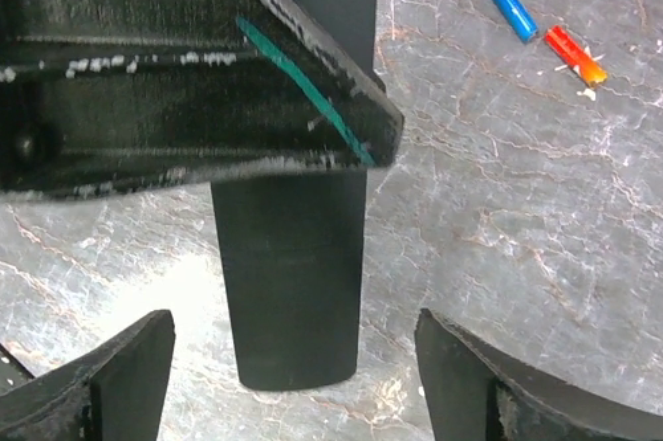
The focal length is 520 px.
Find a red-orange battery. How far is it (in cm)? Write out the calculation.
Location: (592, 73)
Opposite edges: (548, 30), (601, 83)
Apparent size = sqrt((601 - 548)**2 + (83 - 30)**2) = 75 px
Real size ~ 4.4 cm
Depth = focal length * real size / apparent size = 520 * 4.4 / 75 = 30.5 cm
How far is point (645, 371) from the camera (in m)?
0.29
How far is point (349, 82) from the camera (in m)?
0.10
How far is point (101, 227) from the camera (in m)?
0.33
